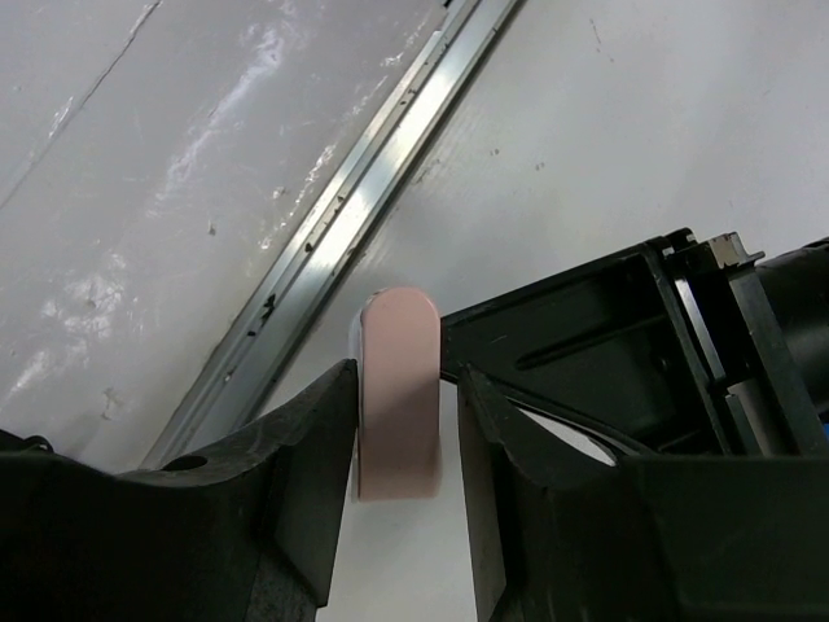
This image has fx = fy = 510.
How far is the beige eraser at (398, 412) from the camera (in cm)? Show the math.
True size ≈ 5.9 cm
Endpoints: (398, 288), (398, 498)
Size in pixels = 498 − 288 = 210 px
Depth = focal length × true size ÷ size in pixels = 510 × 5.9 ÷ 210 = 14.3 cm
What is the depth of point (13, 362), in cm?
30.6
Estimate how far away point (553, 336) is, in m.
0.169
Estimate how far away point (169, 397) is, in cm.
33.5
